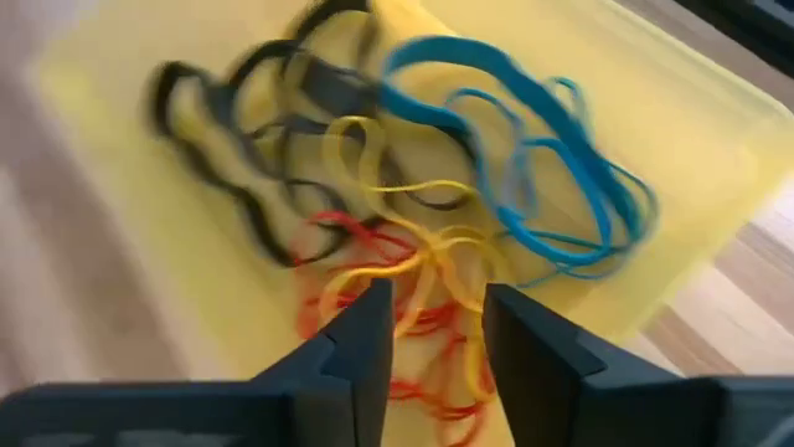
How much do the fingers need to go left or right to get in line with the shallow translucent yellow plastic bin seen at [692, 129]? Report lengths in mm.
125 millimetres right.
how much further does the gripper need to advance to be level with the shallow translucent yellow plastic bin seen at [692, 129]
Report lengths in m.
Approx. 0.097 metres.
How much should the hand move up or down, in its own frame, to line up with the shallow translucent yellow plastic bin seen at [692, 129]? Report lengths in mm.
33 millimetres up.
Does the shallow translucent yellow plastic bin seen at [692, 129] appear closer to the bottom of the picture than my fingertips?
No.
